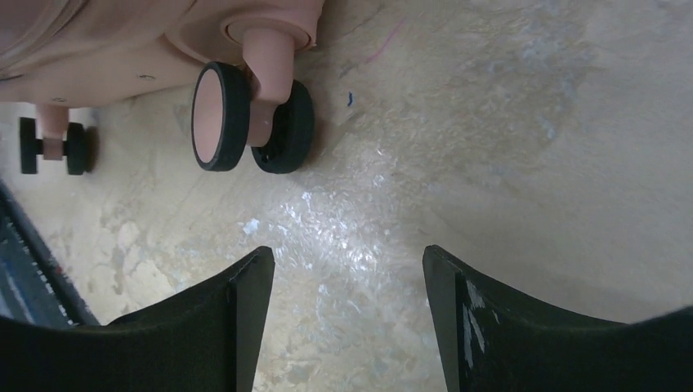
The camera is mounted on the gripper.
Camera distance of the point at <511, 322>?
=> 2.8 in
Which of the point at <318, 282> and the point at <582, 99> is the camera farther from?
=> The point at <318, 282>
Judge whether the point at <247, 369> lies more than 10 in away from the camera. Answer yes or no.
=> No
